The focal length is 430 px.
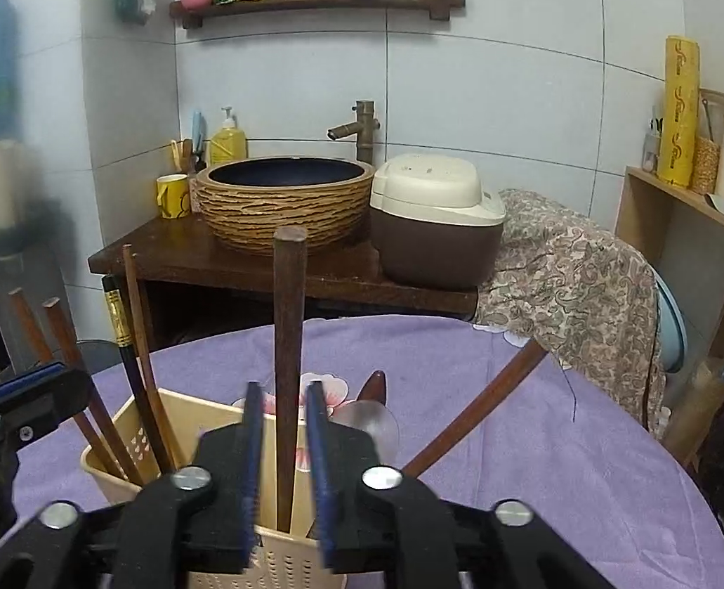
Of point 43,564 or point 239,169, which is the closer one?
point 43,564

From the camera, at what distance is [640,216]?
104.4cm

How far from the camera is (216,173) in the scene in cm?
90.4

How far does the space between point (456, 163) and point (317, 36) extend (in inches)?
21.06

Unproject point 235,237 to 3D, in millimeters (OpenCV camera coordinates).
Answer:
(-240, -109, 796)

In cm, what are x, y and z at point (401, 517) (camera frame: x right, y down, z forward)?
(0.8, 3.7, 6.5)

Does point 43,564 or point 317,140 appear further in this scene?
point 317,140

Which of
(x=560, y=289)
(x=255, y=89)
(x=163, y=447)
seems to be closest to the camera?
(x=163, y=447)

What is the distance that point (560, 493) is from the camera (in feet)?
1.136

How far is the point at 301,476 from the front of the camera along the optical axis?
22.9 cm

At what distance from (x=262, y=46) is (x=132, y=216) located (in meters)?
0.567

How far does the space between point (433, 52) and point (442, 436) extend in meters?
1.064

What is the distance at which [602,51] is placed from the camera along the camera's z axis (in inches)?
35.03

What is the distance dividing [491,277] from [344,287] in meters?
0.270

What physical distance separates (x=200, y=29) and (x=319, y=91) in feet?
1.288

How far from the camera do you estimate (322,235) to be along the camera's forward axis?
0.804m

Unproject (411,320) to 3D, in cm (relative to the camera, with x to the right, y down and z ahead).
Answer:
(6.5, 3.4, 56.5)

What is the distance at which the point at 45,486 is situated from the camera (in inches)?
11.53

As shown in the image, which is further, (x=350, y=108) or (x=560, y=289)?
(x=350, y=108)

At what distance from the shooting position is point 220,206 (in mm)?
766

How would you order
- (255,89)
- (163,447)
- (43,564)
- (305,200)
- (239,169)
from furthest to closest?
(255,89)
(239,169)
(305,200)
(163,447)
(43,564)

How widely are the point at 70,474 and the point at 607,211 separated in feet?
4.287

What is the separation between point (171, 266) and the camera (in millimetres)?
774
